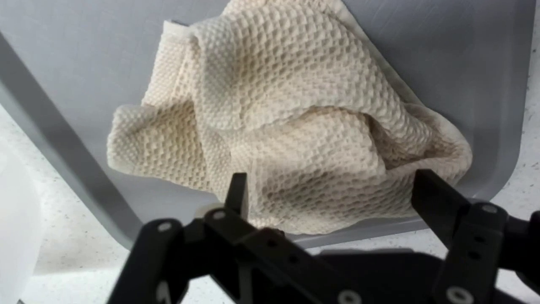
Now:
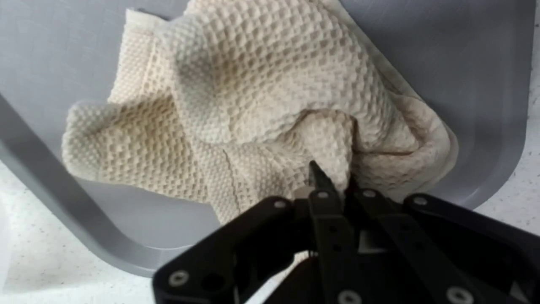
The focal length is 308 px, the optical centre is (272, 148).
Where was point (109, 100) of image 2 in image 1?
[143, 101]
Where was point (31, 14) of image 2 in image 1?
[78, 21]
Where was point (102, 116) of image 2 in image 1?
[142, 118]
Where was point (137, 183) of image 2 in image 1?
[166, 176]
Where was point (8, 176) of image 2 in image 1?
[41, 165]
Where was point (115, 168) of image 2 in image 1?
[150, 163]
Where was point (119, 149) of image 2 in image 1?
[154, 147]
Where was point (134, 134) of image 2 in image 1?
[167, 133]
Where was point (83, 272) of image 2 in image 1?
[102, 257]
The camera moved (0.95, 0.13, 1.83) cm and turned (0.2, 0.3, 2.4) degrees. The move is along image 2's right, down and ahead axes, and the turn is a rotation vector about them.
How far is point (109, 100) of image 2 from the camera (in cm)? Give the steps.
Same point in image 1: (143, 101)
Lens distortion: small
Without the rotation = (143, 101) rotated by (-0.2, -0.3, -2.4) degrees = (139, 107)
Disparity in x = 139 − 109 = 30 px
Pixels from centre = 139 − 272 = -133 px
Depth = (focal length × move right − pixels from centre × move ahead) / disparity = (308 × 0.95 − (-133) × 1.83) / 30 = (292.6 − (-243.39)) / 30 = 535.99 / 30 = 17.9 cm
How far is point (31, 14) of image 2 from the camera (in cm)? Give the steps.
Same point in image 1: (78, 21)
Lens distortion: small
Without the rotation = (78, 21) rotated by (-0.2, -0.3, -2.4) degrees = (71, 30)
Disparity in x = 71 − 31 = 40 px
Pixels from centre = 71 − 272 = -201 px
Depth = (focal length × move right − pixels from centre × move ahead) / disparity = (308 × 0.95 − (-201) × 1.83) / 40 = (292.6 − (-367.83)) / 40 = 660.43 / 40 = 16.5 cm
